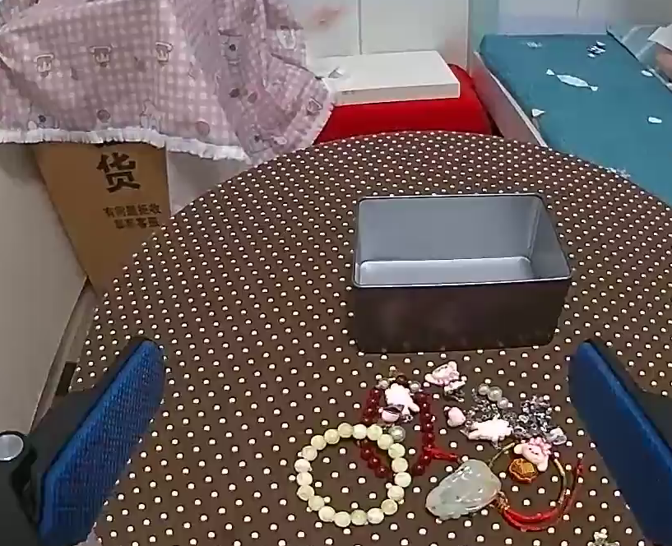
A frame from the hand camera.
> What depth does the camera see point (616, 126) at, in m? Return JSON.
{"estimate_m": 1.090}
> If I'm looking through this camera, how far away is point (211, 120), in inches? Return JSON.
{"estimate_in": 36.4}
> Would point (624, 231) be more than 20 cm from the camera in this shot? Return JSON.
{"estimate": true}
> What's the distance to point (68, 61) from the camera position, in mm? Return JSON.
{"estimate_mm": 883}
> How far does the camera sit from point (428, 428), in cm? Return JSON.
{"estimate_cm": 30.8}
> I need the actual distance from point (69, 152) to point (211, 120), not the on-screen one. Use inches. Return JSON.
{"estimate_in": 16.0}
